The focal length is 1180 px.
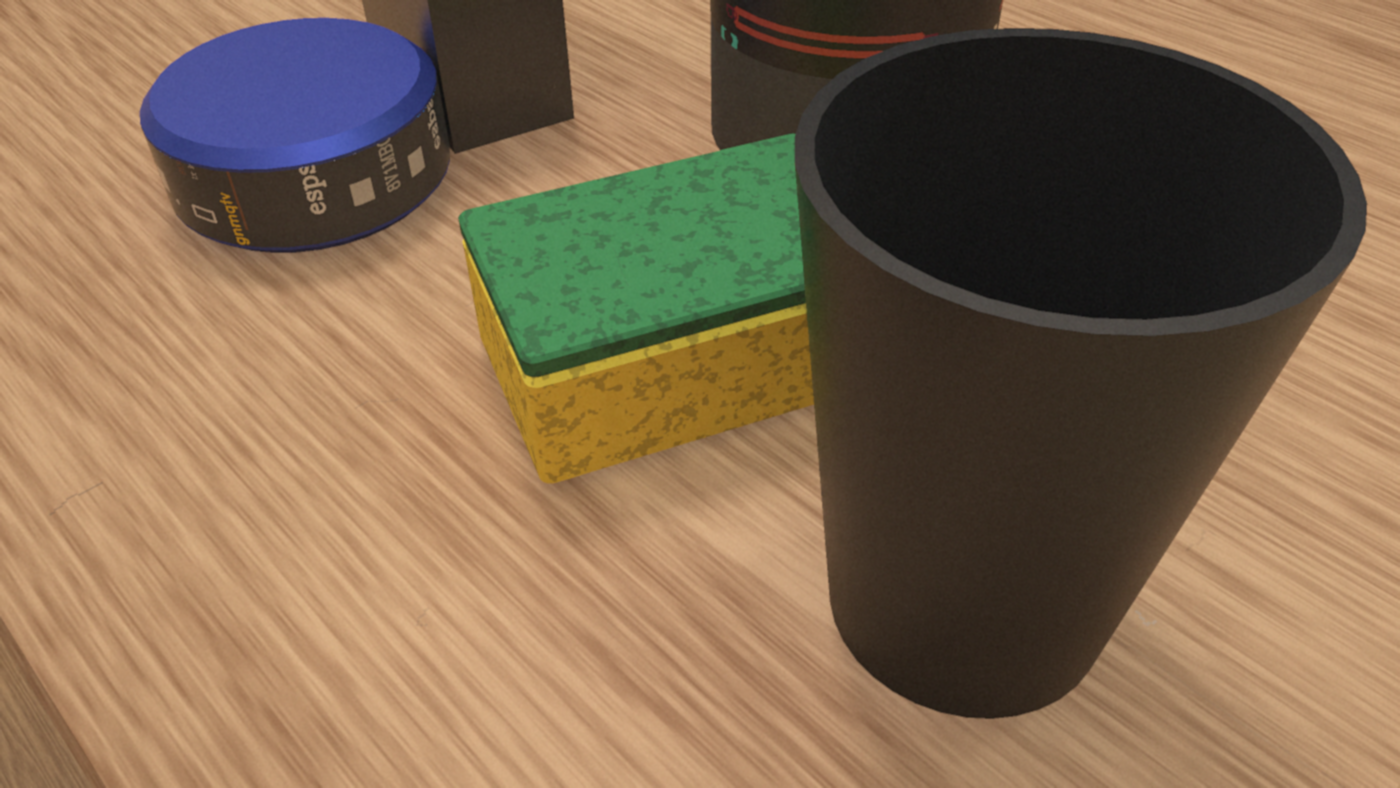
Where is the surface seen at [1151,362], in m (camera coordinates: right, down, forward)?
(0.057, -0.004, 0.149)

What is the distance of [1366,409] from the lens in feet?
0.949

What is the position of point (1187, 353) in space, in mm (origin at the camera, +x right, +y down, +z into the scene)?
(61, -5, 148)

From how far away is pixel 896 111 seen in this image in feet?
0.665

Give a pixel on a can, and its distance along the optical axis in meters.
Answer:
(297,134), 0.322 meters

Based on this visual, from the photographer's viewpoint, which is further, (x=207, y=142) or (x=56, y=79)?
(x=56, y=79)

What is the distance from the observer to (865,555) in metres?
0.208

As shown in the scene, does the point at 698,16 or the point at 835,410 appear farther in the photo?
the point at 698,16

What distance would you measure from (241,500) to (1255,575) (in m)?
0.227

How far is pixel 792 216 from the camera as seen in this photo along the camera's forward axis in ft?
0.924

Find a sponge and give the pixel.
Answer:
(645, 306)

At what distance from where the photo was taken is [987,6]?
331 millimetres

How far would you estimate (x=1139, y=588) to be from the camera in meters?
0.208

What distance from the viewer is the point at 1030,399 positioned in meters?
0.157

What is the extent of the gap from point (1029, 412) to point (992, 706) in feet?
0.289

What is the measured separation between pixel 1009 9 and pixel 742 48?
15.7 centimetres

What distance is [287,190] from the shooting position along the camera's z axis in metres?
0.322

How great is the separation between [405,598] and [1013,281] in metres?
0.142

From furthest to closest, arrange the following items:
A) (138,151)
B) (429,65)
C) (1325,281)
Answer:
(138,151) > (429,65) > (1325,281)
